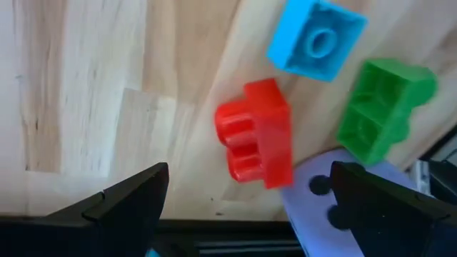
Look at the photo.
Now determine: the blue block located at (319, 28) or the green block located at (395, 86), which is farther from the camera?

The green block.

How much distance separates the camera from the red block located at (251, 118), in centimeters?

11.6 cm.

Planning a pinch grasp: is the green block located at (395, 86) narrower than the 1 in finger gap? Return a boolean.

False

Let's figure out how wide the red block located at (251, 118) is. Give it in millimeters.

36 mm.

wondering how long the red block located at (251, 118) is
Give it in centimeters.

6.4 cm.

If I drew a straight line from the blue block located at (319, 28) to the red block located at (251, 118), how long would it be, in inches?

2.0 in.

